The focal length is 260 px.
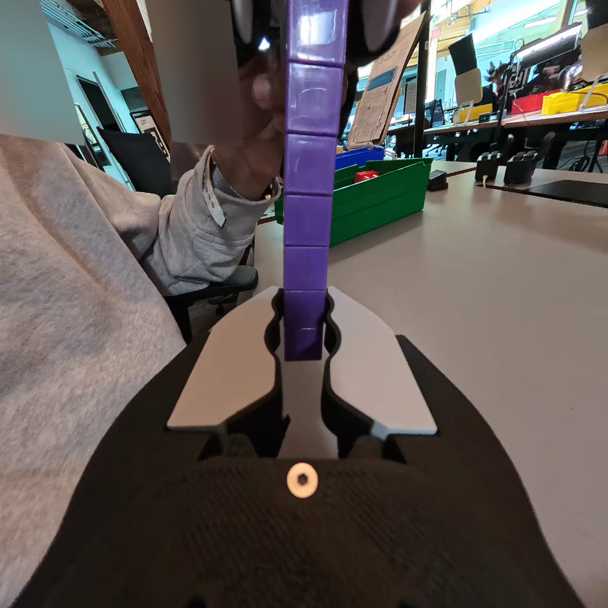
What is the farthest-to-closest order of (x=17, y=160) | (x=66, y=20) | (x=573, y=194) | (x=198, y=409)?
1. (x=66, y=20)
2. (x=573, y=194)
3. (x=17, y=160)
4. (x=198, y=409)

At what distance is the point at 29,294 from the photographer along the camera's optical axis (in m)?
0.18

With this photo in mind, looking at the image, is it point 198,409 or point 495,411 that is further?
point 495,411

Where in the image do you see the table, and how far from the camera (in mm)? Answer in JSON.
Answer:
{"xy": [460, 296], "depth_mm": 301}

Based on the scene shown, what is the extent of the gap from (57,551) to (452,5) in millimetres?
7772

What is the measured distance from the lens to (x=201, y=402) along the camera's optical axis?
0.07m

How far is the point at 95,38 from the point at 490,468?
6899mm

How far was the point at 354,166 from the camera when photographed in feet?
2.18

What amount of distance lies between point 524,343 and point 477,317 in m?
0.05

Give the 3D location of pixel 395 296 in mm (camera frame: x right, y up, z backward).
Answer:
(117, 10, -328)

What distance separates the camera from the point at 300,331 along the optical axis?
0.410 feet

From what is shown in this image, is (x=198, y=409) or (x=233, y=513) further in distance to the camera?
(x=198, y=409)

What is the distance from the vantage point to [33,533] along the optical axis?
5.35 inches

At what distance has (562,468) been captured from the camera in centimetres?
14.9

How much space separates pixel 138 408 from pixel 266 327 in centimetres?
4.6

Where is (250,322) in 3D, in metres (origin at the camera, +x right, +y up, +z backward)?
(-0.021, -0.007, -0.100)

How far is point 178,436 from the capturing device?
6.2 centimetres

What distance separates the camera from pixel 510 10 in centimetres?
451.3
